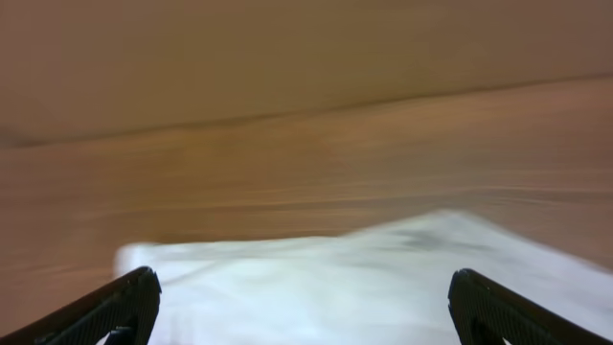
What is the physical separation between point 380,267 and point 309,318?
0.097 metres

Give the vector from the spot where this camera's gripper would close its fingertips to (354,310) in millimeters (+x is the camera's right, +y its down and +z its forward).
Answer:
(56, 115, 241)

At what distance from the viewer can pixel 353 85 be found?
458 millimetres

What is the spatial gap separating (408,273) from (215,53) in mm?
377

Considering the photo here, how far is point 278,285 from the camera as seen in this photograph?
374 millimetres

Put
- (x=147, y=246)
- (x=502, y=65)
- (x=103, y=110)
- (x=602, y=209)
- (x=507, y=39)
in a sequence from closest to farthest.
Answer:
1. (x=602, y=209)
2. (x=507, y=39)
3. (x=502, y=65)
4. (x=147, y=246)
5. (x=103, y=110)

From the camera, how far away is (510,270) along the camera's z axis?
0.312 meters

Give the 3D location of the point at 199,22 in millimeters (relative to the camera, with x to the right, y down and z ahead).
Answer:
(-133, -190, 394)

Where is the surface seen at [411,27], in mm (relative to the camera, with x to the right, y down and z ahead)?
(129, -173, 371)

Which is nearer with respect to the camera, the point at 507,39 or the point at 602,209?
the point at 602,209

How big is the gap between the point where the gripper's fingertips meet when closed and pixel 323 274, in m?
0.286

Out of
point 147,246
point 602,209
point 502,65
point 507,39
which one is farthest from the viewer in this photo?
point 147,246

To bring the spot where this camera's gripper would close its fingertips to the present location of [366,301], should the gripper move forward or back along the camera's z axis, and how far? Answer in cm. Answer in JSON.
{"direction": "forward", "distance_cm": 24.2}

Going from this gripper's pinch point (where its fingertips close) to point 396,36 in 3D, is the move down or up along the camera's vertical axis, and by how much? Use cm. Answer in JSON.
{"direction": "up", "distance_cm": 20.2}

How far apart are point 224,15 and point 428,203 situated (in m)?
0.339

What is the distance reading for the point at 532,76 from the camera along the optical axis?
412 millimetres

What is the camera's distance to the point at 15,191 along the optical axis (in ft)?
2.076

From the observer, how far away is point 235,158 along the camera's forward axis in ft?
1.646

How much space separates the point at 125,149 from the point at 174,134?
108 millimetres

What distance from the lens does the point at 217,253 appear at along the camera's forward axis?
16.55 inches

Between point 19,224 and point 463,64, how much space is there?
797 mm

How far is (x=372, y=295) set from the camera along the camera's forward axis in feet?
1.110

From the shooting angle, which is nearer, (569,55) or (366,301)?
(366,301)

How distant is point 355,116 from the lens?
47.5 centimetres

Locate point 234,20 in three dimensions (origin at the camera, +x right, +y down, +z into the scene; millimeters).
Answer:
(-87, -188, 385)

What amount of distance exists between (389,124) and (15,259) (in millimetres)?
661

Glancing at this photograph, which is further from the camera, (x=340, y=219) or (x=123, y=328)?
(x=340, y=219)
